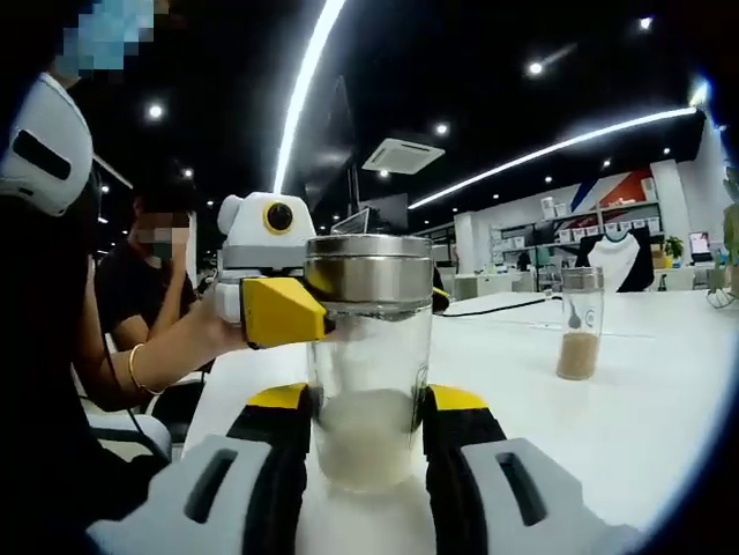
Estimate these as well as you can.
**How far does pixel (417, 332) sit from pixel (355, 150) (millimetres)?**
719 millimetres

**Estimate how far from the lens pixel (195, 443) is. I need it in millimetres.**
127 millimetres

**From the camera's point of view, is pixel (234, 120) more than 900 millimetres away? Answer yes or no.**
Yes

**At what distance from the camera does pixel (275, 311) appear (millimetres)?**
76 millimetres

